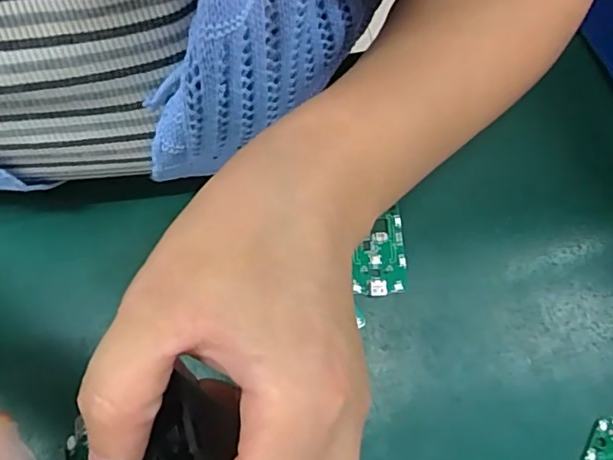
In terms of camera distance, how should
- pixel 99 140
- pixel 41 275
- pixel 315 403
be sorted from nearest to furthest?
1. pixel 315 403
2. pixel 99 140
3. pixel 41 275

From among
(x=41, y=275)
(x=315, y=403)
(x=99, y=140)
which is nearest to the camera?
(x=315, y=403)

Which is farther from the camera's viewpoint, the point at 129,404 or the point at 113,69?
the point at 113,69

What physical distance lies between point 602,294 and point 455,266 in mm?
75

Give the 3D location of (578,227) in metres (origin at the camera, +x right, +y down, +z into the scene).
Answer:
(0.143, 0.000, 0.294)

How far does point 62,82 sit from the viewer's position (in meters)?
0.197

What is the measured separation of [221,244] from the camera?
0.136 metres

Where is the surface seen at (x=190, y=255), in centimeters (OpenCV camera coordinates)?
(-3.0, 0.7, 13.6)

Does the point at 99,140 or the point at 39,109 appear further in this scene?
the point at 99,140

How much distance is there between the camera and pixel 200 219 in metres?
0.143

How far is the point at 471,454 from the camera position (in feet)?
0.844

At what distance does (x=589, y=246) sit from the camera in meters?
0.289

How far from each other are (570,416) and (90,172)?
0.257 m

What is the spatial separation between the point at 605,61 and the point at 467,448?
0.227 meters

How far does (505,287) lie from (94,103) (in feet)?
0.699

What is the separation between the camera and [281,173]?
15.0 centimetres

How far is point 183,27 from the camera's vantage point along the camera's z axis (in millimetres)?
191

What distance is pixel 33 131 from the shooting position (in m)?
0.214

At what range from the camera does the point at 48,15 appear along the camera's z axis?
180 mm

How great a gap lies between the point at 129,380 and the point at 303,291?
0.048 metres

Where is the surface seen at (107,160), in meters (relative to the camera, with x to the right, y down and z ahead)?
(-0.088, -0.030, 0.236)

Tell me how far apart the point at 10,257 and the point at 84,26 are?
151 mm

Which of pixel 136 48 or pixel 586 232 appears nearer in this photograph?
pixel 136 48
